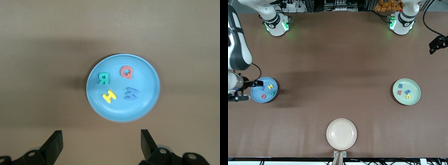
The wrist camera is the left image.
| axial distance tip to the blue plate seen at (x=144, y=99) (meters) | 0.224 |
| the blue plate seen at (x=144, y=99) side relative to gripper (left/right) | right |
